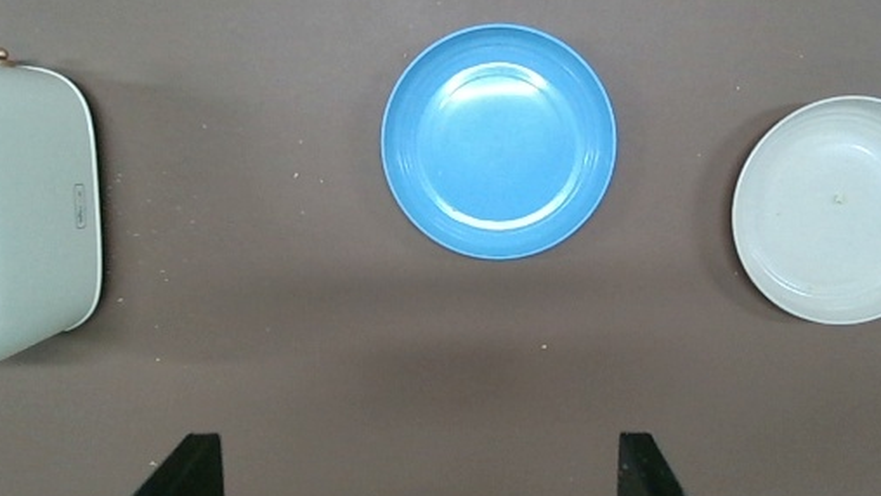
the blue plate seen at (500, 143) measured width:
8 inches
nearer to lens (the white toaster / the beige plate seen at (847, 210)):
the white toaster
